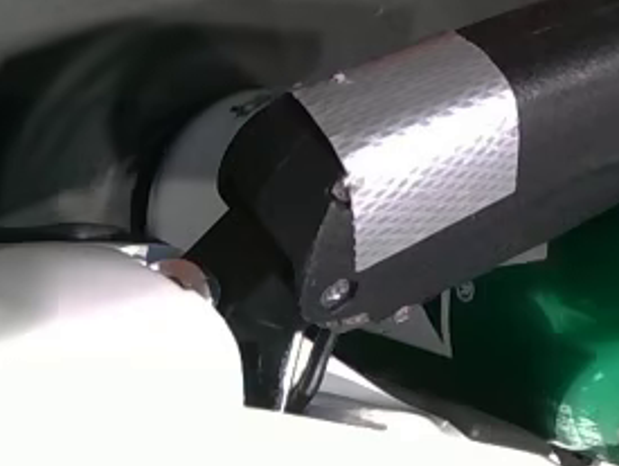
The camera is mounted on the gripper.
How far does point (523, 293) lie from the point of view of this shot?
12.8 centimetres
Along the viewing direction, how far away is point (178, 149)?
19.6 centimetres
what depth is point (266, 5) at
20.7 centimetres
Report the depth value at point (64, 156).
18.6 centimetres
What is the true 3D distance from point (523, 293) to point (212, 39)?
10.4 centimetres
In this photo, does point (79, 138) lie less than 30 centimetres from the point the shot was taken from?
yes
